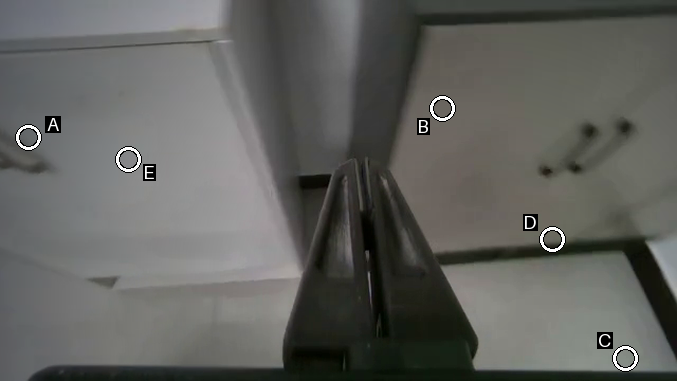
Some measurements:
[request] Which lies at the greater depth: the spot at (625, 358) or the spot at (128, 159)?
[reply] spot at (625, 358)
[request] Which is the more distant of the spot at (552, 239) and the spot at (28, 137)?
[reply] spot at (552, 239)
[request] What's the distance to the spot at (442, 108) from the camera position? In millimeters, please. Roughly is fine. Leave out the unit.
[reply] 438
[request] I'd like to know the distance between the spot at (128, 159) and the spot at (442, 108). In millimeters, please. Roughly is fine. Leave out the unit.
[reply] 410
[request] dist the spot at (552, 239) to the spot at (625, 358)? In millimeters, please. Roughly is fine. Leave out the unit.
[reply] 418
